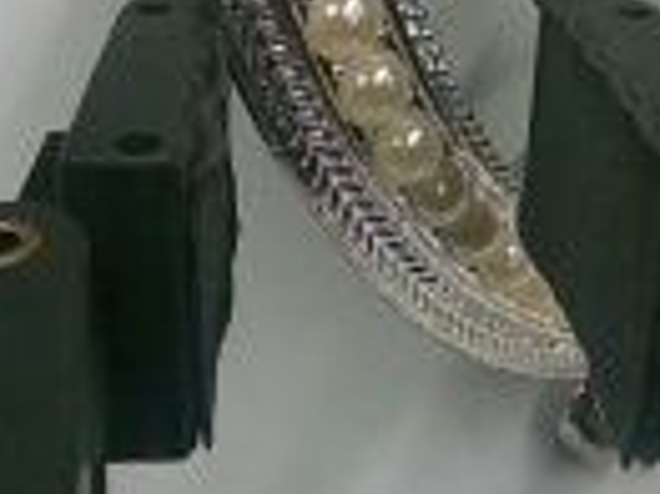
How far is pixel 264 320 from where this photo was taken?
0.166 meters

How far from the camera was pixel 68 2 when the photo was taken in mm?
196

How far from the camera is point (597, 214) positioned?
0.088 m

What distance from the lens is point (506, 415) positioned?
0.159 metres

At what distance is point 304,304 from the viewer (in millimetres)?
167

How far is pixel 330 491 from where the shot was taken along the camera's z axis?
15.3 centimetres

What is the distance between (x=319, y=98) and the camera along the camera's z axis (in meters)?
0.092

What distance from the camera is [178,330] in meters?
0.081

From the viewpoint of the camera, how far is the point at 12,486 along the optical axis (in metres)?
0.056
